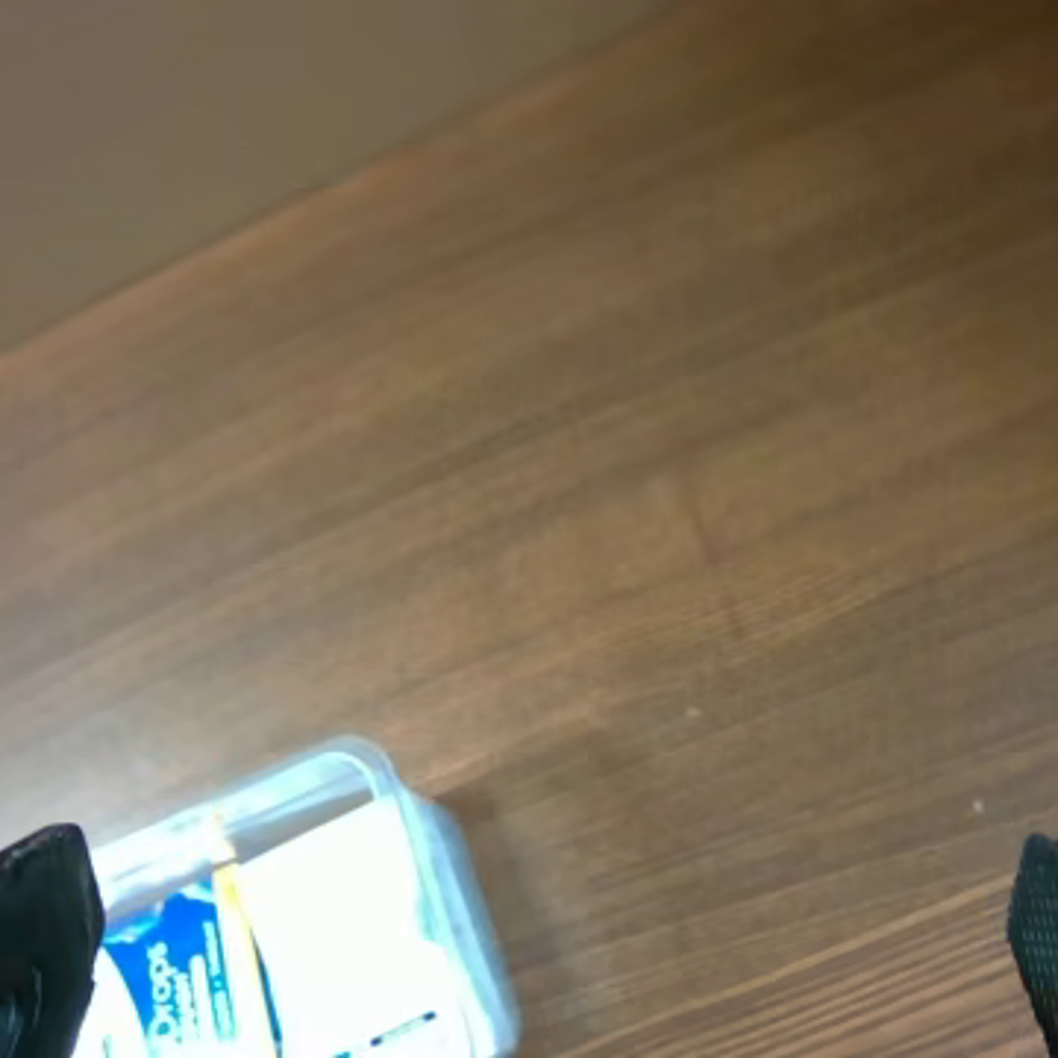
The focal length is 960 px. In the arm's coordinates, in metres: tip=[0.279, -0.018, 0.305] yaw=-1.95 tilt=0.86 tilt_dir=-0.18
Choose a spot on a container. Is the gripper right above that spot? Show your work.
Container: at (324, 827)
Spot straight below the gripper: (759, 921)
Error right in the image ≈ -0.173 m
Error up in the image ≈ 0.035 m
Image right, in the arm's axes = (cos(yaw), sin(yaw)) = (cos(-1.95), sin(-1.95)) = (-0.370, -0.929)
Image up, in the arm's axes = (-sin(yaw), cos(yaw)) = (0.929, -0.370)
Move = error right * image right + error up * image up = -0.173 * (-0.370, -0.929) + 0.035 * (0.929, -0.370) = (0.097, 0.148) m
Target = tip + move = (0.279, -0.018) + (0.097, 0.148) = (0.376, 0.130) m
Length of the move = sqrt(0.097^2 + 0.148^2) = 0.177 m
Lined up (within 0.02 m)? 0.177 >= 0.02, so no
